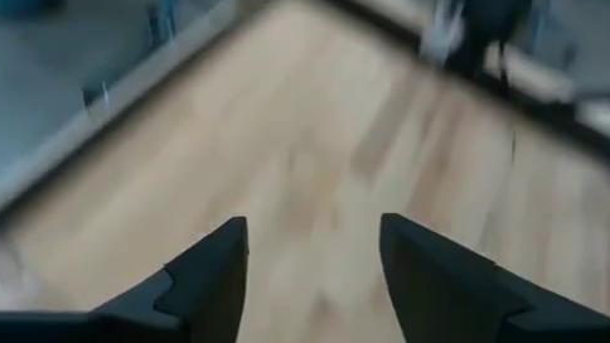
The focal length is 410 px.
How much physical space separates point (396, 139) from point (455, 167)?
0.100 m

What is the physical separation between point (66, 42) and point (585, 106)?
1.658 m

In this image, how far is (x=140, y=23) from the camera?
1656 mm

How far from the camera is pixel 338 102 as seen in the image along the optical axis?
2.099 ft

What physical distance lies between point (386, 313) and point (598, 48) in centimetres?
290.4

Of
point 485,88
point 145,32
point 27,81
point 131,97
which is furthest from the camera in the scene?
point 145,32

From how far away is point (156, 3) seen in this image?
1745 millimetres

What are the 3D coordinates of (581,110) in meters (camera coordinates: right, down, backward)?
(0.520, -0.116, -0.805)

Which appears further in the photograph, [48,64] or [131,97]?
[48,64]

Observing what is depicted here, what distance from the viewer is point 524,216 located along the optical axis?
24.88 inches

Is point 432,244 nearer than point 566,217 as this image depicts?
Yes

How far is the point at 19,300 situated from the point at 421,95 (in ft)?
2.081

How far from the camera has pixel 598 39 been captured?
2700mm

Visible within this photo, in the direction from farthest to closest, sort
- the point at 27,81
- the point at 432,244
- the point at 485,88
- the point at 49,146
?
the point at 27,81
the point at 485,88
the point at 49,146
the point at 432,244

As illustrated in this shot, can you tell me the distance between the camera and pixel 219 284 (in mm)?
73

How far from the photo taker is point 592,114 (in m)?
0.814

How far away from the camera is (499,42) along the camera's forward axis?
2.340 ft

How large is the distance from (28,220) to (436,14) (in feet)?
2.594

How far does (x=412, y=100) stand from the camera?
0.696 metres

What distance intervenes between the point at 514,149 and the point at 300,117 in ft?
1.229

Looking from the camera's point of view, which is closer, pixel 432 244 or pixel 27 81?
pixel 432 244

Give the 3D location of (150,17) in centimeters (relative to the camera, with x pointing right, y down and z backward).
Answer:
(-66.0, -65.9, -167.1)

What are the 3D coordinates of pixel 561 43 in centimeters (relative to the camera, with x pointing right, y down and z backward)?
(153.3, -77.0, -253.8)
